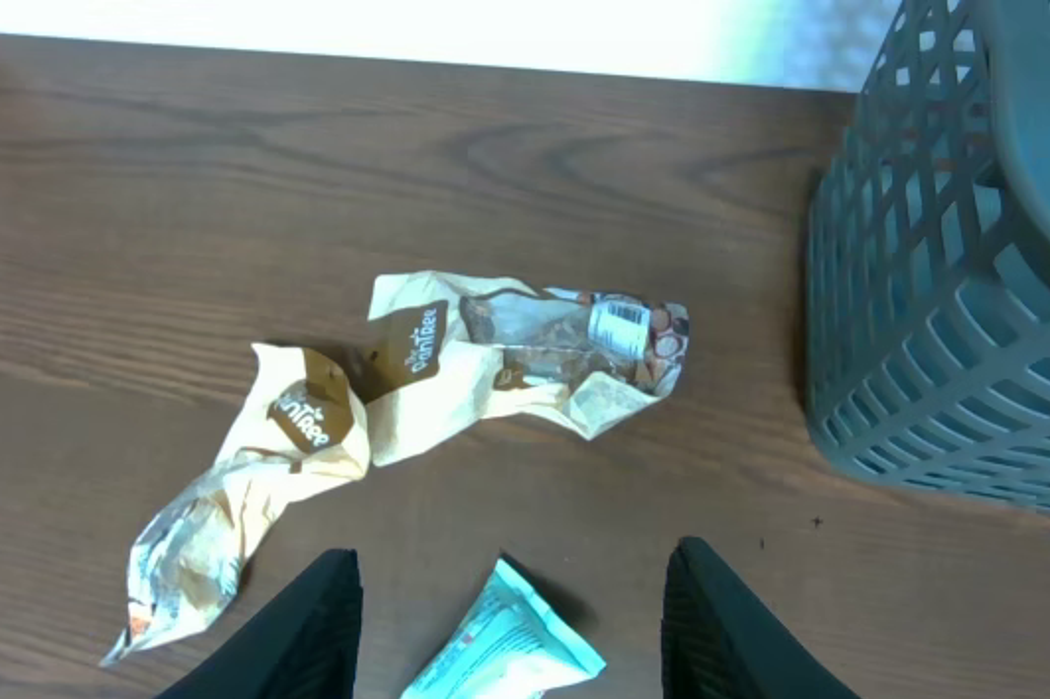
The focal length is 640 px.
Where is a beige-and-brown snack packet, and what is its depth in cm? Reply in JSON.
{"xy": [496, 348], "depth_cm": 40.7}
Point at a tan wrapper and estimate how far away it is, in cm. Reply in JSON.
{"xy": [295, 453], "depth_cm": 38.7}
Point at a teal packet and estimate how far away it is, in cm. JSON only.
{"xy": [514, 654], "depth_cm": 34.2}
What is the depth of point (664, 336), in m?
0.432
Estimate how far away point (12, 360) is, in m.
0.483
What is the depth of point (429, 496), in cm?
42.0
